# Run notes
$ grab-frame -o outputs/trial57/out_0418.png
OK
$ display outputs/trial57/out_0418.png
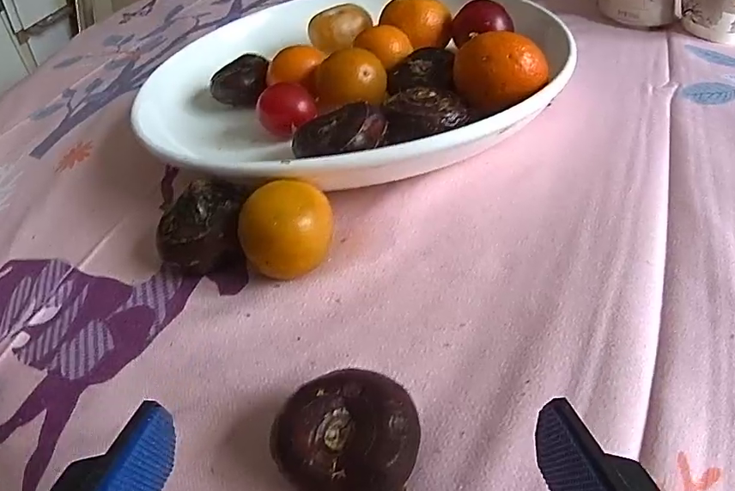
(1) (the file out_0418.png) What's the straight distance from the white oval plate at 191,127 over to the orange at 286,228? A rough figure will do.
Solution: 14 centimeters
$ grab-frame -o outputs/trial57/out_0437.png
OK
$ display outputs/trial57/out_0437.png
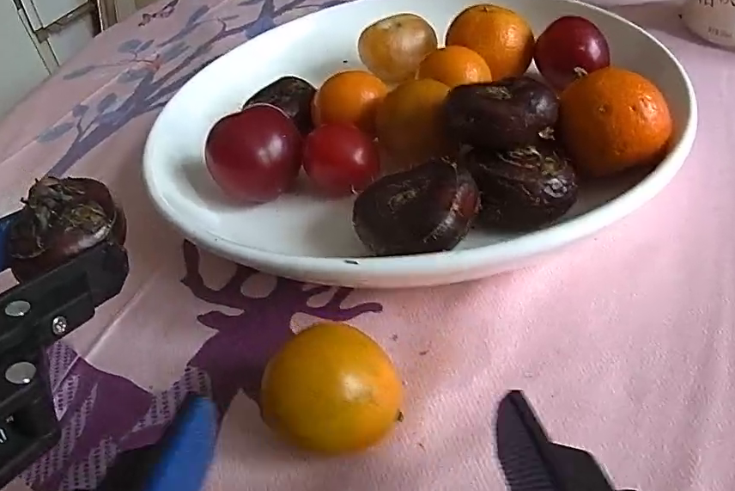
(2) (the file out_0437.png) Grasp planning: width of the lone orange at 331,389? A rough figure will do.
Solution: 4 centimeters
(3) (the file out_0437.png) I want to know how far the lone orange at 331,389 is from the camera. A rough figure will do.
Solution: 13 centimeters
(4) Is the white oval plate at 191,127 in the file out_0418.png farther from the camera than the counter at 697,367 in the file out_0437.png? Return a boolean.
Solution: true
